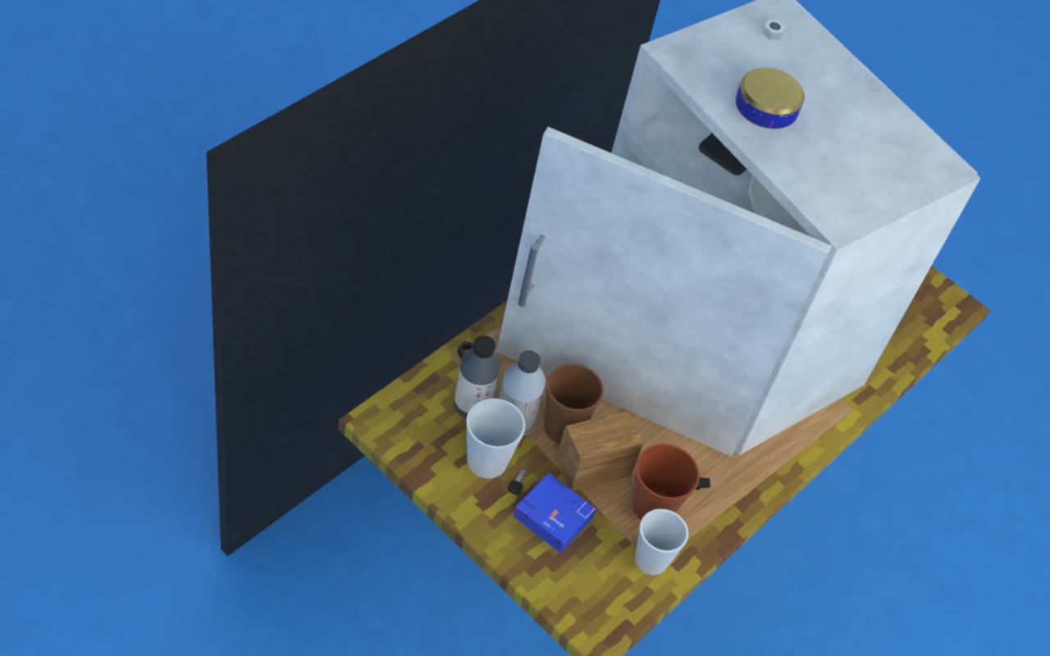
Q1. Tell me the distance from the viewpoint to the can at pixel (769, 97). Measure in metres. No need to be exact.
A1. 1.9 m

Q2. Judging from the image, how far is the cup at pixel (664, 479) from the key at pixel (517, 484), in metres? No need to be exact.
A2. 0.2 m

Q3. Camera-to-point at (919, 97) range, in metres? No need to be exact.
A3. 3.9 m

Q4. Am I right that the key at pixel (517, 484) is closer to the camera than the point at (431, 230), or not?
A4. yes

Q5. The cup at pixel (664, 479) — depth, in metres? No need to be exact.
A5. 2.1 m

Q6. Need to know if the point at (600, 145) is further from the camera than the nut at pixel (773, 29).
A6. yes

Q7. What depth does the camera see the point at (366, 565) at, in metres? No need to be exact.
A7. 2.9 m

